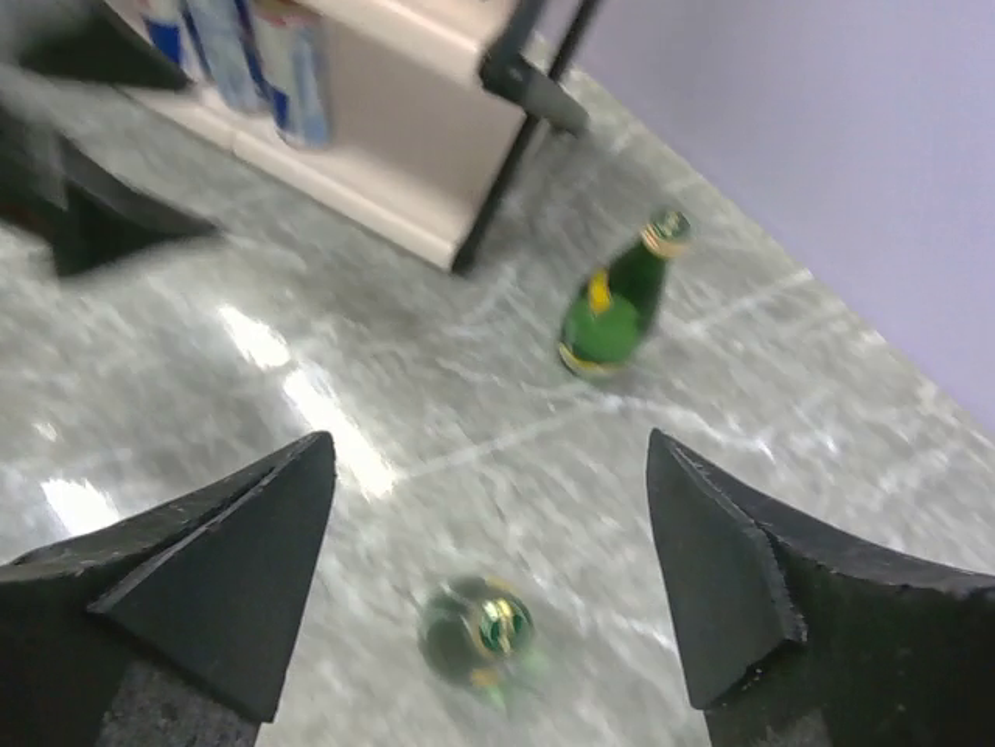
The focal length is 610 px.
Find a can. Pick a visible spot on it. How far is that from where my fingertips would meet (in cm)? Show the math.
Where the fingertips would meet: pixel (486, 446), depth ≈ 14.9 cm
Can: pixel (288, 30), depth ≈ 44.3 cm
Forward = object depth - fingertip depth = 44.3 - 14.9 = 29.4 cm
Right of the fingertips ≈ -15.6 cm
Down from the fingertips ≈ -26.7 cm
Distance = √(forward² + right² + down²) = √(29.4² + (-15.6)² + (-26.7)²) = 42.7 cm
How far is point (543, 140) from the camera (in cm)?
63.6
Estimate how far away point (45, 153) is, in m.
0.217
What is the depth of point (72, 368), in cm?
46.7
